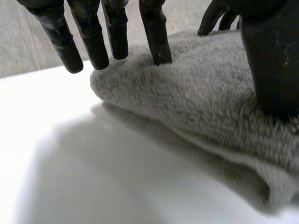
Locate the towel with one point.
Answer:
(204, 109)

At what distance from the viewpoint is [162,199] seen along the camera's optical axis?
0.574 feet

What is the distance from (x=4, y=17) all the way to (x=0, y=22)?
0.057 ft

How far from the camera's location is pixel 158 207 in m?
0.17

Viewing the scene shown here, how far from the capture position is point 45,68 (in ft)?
1.95

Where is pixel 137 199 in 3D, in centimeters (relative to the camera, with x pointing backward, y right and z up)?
(-17.6, -1.0, -7.7)

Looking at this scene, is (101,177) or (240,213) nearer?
(240,213)

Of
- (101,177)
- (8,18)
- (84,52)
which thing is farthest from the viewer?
(84,52)

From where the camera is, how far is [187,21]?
86.4cm

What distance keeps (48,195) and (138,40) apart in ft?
2.18

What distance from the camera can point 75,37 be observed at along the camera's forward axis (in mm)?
624

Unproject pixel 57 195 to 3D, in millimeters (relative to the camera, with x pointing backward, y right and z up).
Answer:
(-190, -87, -79)

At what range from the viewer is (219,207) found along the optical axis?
0.548 feet

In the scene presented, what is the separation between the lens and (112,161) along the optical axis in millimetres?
221

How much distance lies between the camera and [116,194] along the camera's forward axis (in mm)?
183

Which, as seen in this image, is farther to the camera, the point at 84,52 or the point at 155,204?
the point at 84,52

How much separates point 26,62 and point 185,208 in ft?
1.95

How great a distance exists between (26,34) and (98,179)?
53.5 centimetres
